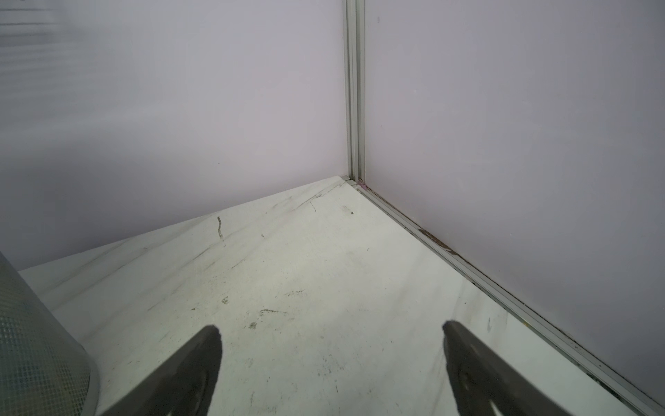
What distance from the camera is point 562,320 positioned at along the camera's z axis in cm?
27.5

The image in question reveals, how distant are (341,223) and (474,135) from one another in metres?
0.231

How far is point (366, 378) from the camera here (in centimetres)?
21.4

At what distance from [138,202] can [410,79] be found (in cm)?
51.8

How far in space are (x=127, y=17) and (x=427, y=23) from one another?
420 millimetres

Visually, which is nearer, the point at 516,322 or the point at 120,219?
the point at 516,322

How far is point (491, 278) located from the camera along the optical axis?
344 millimetres

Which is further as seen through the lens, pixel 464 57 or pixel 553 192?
pixel 464 57

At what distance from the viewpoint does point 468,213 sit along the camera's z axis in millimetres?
351

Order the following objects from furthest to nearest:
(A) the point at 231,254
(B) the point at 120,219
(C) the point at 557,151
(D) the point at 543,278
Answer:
(B) the point at 120,219
(A) the point at 231,254
(D) the point at 543,278
(C) the point at 557,151

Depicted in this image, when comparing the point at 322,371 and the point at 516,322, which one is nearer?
the point at 322,371

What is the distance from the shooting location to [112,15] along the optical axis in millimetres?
319

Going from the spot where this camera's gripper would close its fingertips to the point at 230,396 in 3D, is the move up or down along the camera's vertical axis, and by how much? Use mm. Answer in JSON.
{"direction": "down", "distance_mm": 115}

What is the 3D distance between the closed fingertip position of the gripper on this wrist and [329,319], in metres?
0.186

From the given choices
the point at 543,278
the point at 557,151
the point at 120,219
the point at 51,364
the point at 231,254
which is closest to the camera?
the point at 51,364

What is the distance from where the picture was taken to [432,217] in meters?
0.421

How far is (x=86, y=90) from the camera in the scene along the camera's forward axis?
1.108ft

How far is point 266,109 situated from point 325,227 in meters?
0.246

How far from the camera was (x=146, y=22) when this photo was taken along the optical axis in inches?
13.22

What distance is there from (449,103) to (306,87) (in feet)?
0.894

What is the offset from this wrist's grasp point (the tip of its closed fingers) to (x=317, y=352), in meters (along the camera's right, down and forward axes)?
(-0.010, 0.093, 0.142)

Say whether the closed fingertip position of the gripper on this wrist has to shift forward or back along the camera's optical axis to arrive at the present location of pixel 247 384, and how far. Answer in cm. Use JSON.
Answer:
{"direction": "forward", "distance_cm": 12.3}

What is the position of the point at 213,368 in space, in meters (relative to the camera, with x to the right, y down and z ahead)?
(-0.045, 0.060, 0.090)

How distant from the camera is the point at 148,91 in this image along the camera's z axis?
1.209ft

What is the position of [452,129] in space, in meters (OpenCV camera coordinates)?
(0.180, -0.097, 0.339)

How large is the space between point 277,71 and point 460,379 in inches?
18.81

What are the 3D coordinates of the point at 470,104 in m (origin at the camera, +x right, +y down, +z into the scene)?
(0.186, -0.119, 0.306)
